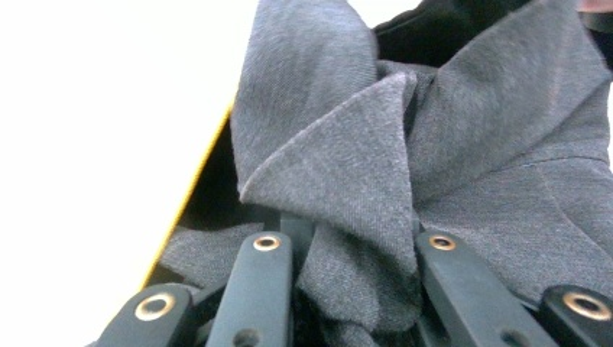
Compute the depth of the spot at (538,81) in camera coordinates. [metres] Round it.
About 0.11m.

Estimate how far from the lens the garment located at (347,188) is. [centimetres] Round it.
About 8cm.

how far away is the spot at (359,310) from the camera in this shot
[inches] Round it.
About 3in.

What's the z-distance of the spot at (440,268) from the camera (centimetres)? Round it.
About 7cm.

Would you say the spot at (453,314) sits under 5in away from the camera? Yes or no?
Yes.

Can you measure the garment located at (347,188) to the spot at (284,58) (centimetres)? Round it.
About 5cm.

